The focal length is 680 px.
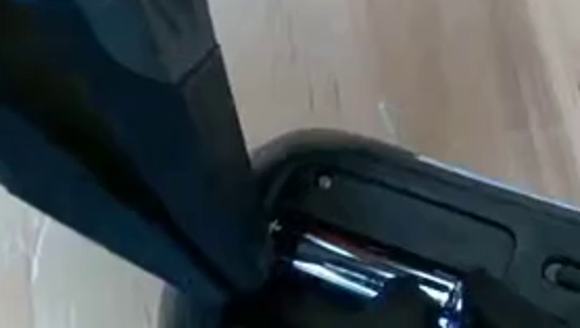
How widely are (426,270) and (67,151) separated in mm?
52

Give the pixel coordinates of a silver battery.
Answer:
(368, 280)

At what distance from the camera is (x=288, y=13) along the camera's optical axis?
12.6 centimetres

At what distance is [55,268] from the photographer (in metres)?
0.13

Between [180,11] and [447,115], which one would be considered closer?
[180,11]

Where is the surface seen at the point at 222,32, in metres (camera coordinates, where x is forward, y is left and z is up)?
(0.129, 0.012, 0.024)

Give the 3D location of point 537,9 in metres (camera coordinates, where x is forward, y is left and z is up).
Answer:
(0.114, -0.043, 0.027)

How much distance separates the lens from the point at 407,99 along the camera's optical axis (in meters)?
0.12

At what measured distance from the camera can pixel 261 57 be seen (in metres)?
0.13

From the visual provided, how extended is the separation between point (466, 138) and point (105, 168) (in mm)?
57

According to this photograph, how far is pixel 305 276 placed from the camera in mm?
106

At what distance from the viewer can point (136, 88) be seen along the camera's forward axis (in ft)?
0.28

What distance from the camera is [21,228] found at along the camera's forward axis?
0.13m

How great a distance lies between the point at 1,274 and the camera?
0.13 meters

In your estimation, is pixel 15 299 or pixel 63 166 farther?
pixel 15 299
